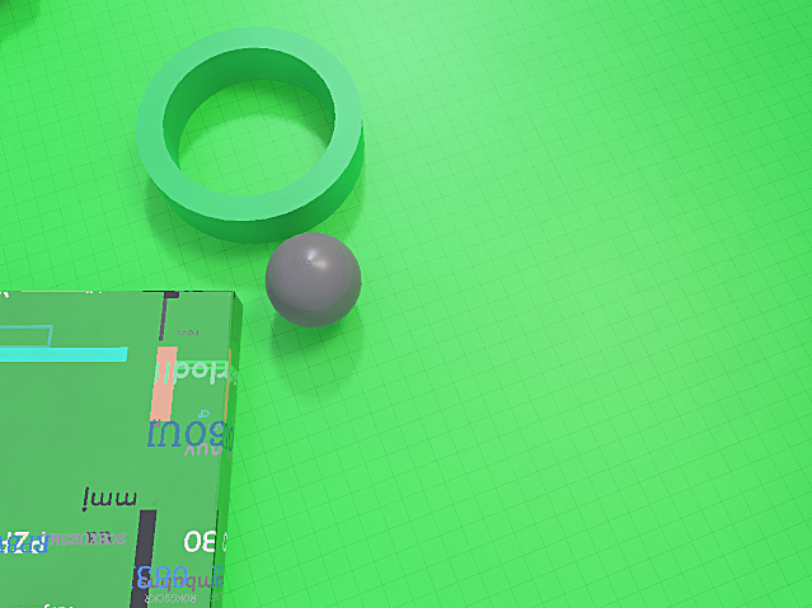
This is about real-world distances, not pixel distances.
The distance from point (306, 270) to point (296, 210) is 3.9cm.
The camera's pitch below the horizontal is 71°.
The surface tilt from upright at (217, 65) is 0°.
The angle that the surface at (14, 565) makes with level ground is 0°.
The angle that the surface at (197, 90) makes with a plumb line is 0°.
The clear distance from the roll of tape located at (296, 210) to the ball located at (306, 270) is 1.1cm.
